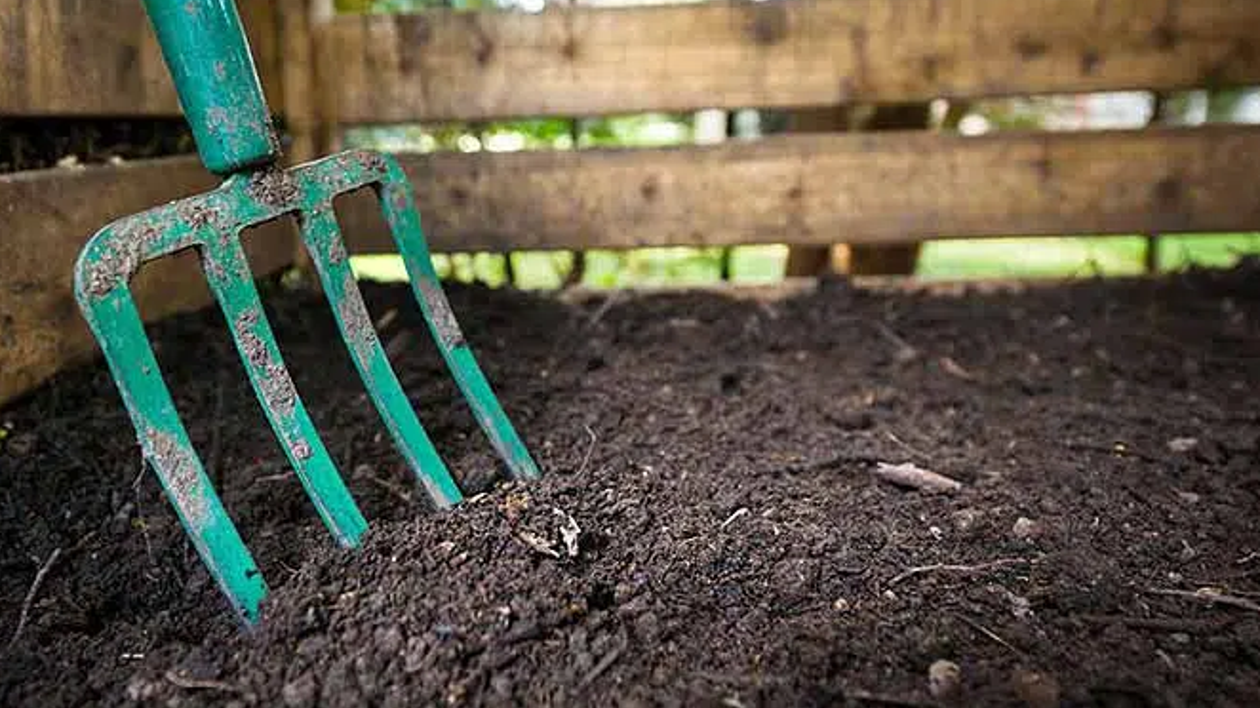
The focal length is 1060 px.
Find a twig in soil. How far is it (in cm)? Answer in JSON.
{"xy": [962, 568], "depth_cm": 60.7}
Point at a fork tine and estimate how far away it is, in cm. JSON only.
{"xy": [174, 452], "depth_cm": 55.4}
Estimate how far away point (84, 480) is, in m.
0.669
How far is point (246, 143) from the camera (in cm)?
62.6
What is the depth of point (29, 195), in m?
0.733
